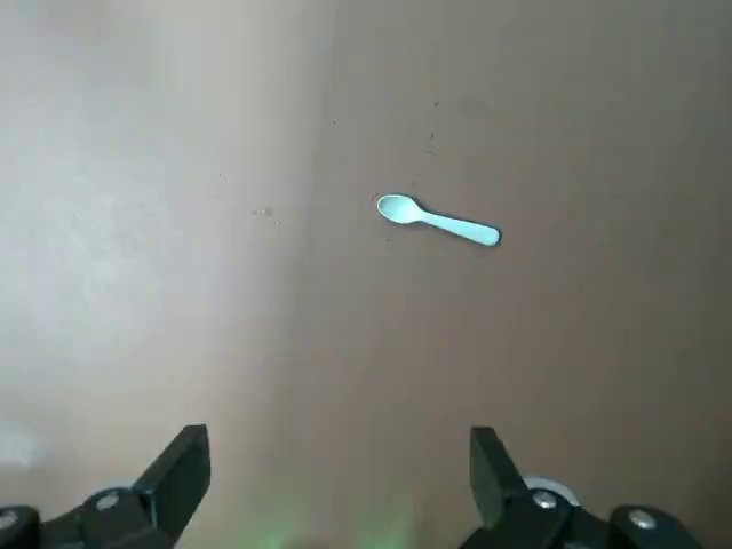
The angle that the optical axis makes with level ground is 77 degrees.
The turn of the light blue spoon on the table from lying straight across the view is 14 degrees.
